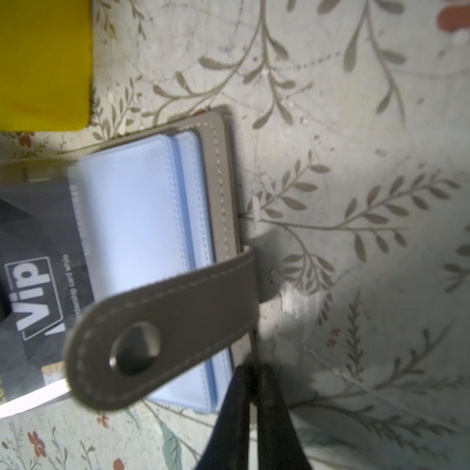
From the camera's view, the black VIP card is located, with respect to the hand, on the left.
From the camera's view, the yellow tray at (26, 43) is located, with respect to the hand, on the left.
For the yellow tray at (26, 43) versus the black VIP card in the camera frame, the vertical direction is up.
